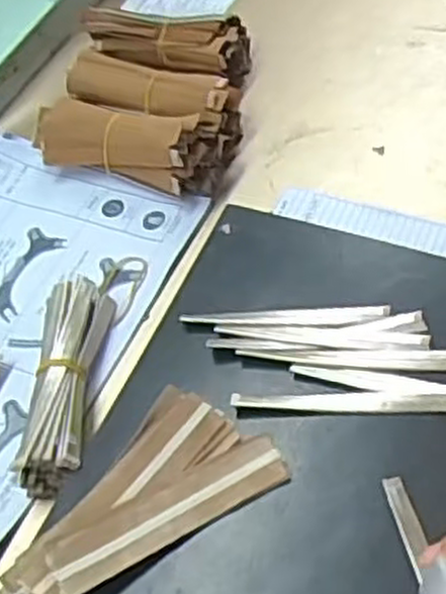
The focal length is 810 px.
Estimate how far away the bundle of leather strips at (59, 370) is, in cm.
47.8
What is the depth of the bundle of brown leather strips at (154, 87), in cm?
59.6
